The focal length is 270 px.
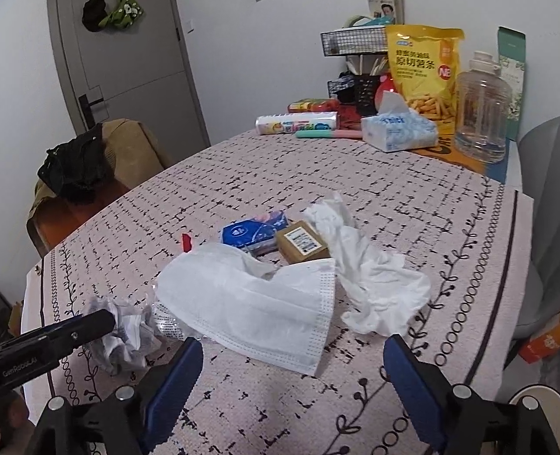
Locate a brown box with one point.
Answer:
(303,243)

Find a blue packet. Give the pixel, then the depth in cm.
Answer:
[255, 232], 27.6 cm

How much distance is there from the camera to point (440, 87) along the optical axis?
0.484m

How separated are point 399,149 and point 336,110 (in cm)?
23.4

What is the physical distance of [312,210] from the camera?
27.7cm

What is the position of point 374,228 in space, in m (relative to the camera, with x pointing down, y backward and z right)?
(0.000, -0.288, 0.105)

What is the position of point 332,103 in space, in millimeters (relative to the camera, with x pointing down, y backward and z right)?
(-317, -623, 128)

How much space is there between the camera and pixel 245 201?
0.384 m

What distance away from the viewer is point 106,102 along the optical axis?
1292 mm

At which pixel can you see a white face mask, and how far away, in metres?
(248, 302), 0.167 metres

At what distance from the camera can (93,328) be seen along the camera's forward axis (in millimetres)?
151

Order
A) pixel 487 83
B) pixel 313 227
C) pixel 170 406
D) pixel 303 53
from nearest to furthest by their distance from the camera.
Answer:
1. pixel 170 406
2. pixel 313 227
3. pixel 487 83
4. pixel 303 53

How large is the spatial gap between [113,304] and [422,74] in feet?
2.336

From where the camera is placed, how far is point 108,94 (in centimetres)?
128.2

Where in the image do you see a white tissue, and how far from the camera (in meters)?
(371, 280), 0.183 meters

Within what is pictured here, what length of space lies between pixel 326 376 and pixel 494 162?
52.5 centimetres

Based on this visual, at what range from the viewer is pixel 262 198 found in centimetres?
38.4

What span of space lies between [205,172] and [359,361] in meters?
0.451

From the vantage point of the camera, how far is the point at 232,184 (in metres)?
0.441

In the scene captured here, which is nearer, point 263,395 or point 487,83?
point 263,395

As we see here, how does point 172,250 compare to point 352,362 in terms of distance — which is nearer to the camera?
point 352,362

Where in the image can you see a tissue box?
[397,130]
